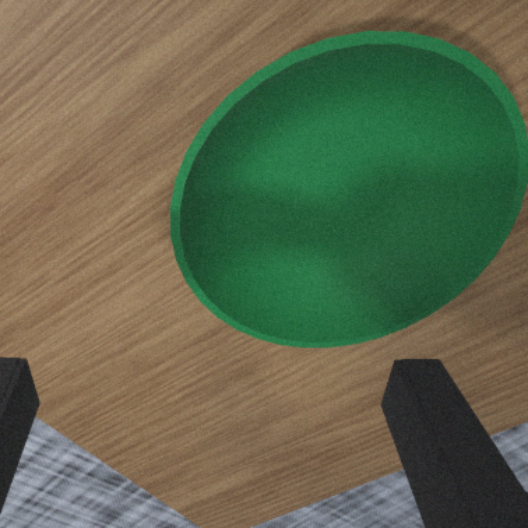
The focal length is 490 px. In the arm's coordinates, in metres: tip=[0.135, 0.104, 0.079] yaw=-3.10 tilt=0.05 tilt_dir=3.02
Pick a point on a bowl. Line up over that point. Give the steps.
Bowl: pixel (349, 189)
Spot straight below the gripper: (196, 189)
Offset right in the image ≈ 0.055 m
Offset up in the image ≈ -0.009 m
Image right, in the arm's axes = (cos(yaw), sin(yaw)) = (cos(-3.10), sin(-3.10)) = (-0.999, -0.042)
Image up, in the arm's axes = (-sin(yaw), cos(yaw)) = (0.042, -0.999)
Move = offset right × image right + offset up × image up = 0.055 × (-0.999, -0.042) + (-0.009) × (0.042, -0.999) = (-0.055, 0.007) m
Goal = tip + move = (0.135, 0.104) + (-0.055, 0.007) = (0.080, 0.111) m
Length of the move = √((-0.055)² + 0.007²) = 0.055 m
Lined up already (within 0.02 m)? 0.055 ≥ 0.02, so no
